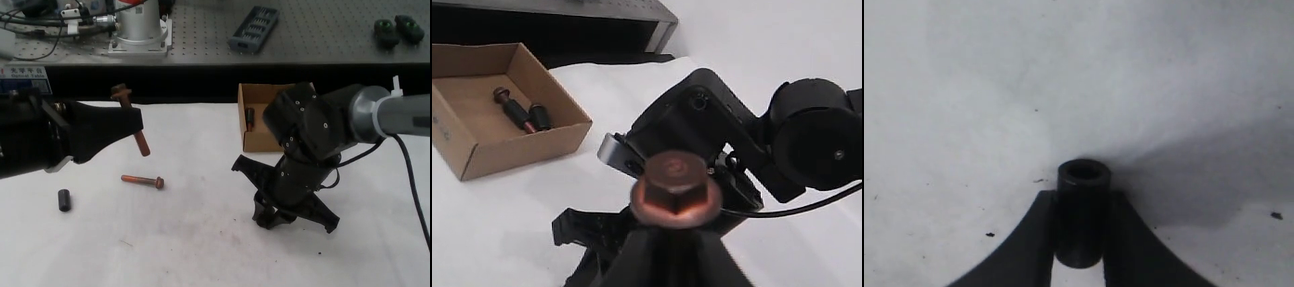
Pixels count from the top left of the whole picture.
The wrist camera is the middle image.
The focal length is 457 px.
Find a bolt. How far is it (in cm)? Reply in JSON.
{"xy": [676, 201], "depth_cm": 9.3}
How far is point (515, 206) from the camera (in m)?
0.447
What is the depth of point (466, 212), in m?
0.415
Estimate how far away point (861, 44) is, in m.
0.743
